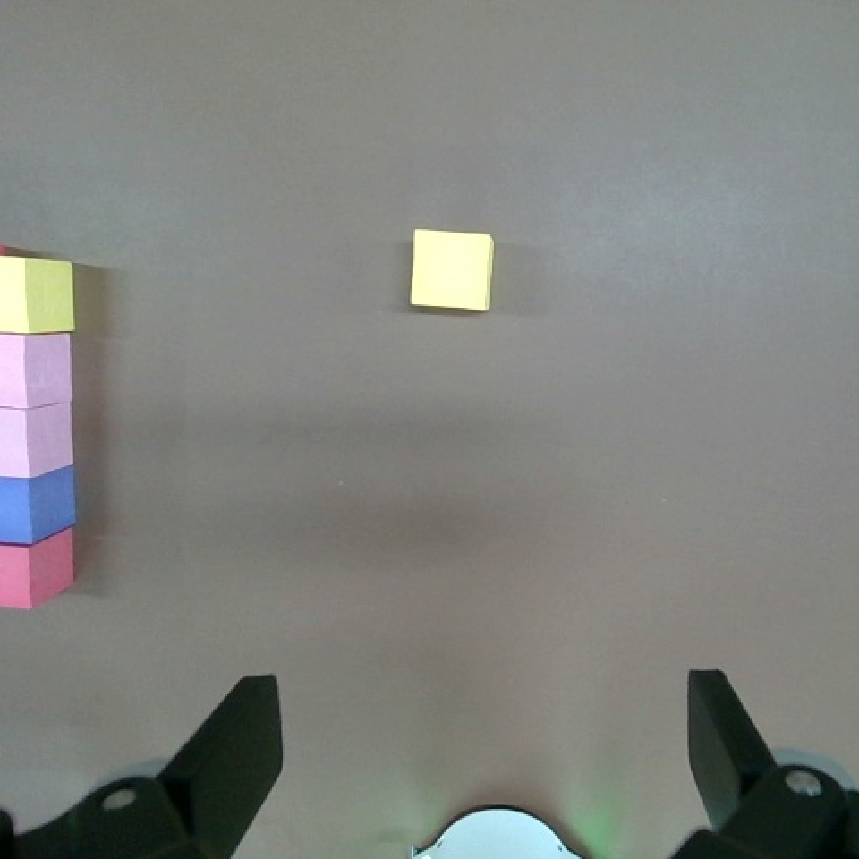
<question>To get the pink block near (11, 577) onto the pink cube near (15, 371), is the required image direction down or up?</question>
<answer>up</answer>
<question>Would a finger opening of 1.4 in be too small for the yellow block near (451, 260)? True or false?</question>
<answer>true</answer>
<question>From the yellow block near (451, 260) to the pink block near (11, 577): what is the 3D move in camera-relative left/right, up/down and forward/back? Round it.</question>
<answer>left 16 in, down 11 in, forward 2 in</answer>
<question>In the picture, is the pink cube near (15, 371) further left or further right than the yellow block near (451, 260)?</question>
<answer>left</answer>
